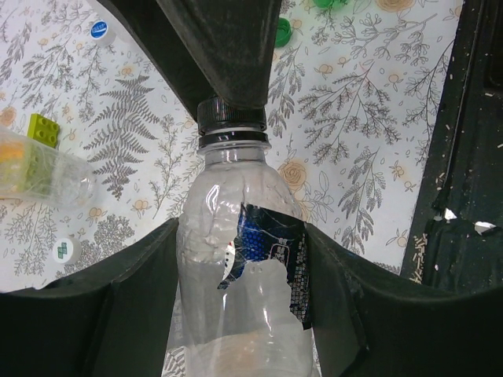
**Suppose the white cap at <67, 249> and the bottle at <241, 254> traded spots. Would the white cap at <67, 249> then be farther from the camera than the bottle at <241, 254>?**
no

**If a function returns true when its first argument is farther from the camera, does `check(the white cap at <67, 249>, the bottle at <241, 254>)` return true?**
yes

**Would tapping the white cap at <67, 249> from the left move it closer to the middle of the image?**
yes

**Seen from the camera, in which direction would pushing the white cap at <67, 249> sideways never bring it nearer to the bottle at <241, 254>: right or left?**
left

